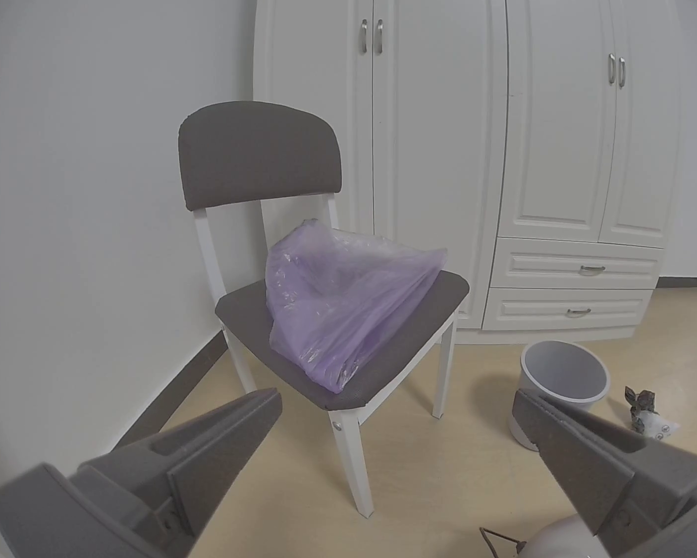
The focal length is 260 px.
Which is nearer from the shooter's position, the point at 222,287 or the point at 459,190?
the point at 222,287

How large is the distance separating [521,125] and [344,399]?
2.694 feet

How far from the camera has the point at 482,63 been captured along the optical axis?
52.0 cm

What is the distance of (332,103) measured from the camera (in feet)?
2.235

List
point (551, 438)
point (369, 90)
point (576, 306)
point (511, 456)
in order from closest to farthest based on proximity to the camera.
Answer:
point (551, 438), point (511, 456), point (369, 90), point (576, 306)

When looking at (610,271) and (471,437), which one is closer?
(471,437)

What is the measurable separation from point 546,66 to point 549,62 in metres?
0.020

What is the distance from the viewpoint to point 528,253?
0.713 meters

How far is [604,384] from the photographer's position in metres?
0.376

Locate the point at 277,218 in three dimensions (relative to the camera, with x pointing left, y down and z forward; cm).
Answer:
(24.7, -20.3, 87.1)

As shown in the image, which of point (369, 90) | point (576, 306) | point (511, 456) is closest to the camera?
point (511, 456)

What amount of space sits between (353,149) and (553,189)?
0.640 m

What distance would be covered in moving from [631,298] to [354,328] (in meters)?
1.180

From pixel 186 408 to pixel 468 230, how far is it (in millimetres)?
1087

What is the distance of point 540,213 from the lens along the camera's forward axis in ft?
2.140

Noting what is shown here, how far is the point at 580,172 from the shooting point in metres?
0.559

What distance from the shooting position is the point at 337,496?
1.612ft

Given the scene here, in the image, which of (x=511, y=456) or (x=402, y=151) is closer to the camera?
(x=511, y=456)

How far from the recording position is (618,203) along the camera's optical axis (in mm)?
548

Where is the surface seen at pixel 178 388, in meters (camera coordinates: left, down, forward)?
(0.580, 0.363, 0.764)

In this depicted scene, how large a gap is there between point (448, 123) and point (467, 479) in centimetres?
94.9

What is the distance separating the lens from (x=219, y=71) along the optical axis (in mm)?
763

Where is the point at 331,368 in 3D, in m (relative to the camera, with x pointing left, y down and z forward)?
(0.018, 0.086, 0.245)
